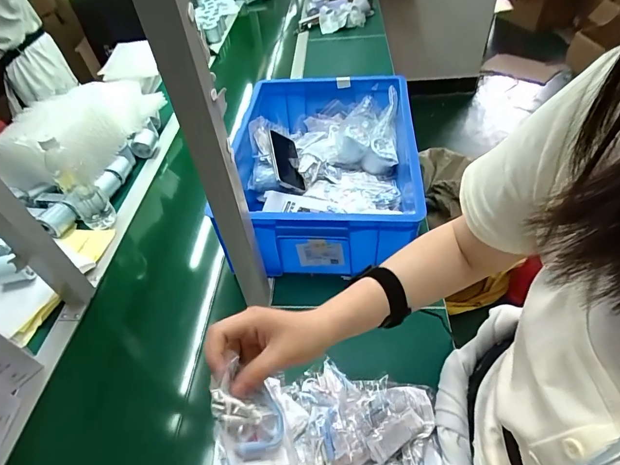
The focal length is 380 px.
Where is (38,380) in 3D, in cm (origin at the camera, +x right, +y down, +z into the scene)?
(-44.2, 24.2, 61.0)

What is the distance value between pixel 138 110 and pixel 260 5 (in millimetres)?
872

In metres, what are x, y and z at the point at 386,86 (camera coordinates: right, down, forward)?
(0.174, -0.331, 0.874)

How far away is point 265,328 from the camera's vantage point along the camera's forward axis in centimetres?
30.3

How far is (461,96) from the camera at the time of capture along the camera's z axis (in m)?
2.327

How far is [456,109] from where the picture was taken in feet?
7.473

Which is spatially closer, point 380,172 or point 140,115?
point 380,172

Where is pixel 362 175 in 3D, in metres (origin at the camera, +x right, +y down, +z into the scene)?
(0.113, -0.120, 0.818)

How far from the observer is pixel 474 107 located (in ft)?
7.623

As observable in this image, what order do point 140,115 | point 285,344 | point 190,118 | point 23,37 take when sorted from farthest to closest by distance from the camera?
1. point 23,37
2. point 140,115
3. point 190,118
4. point 285,344

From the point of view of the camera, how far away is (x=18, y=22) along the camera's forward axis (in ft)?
3.855

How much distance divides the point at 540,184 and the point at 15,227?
652mm

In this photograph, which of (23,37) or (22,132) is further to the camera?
(23,37)

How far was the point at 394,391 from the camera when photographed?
0.535 meters

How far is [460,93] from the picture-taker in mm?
2312

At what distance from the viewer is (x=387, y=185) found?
0.790 m

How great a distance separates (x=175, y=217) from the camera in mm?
1259

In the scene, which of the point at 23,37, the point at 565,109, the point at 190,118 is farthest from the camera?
the point at 23,37

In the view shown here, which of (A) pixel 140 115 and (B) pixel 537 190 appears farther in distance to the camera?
(A) pixel 140 115

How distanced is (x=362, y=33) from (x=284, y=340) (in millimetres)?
1451

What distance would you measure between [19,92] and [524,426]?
1664 mm

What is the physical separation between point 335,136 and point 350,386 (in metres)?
0.547

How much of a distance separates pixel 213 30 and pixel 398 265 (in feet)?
4.667
